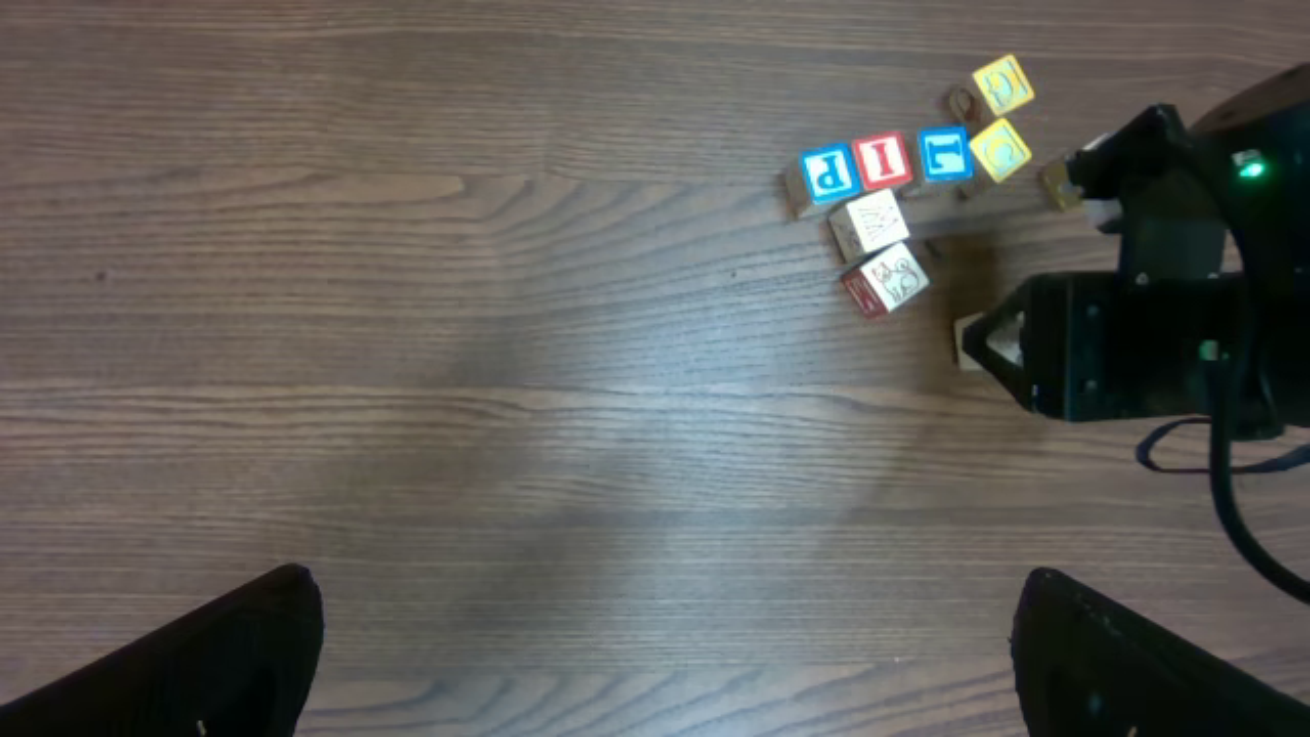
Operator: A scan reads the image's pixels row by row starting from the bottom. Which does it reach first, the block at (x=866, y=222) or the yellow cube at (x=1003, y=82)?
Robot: the block
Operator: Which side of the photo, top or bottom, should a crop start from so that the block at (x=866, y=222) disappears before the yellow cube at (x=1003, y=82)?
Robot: bottom
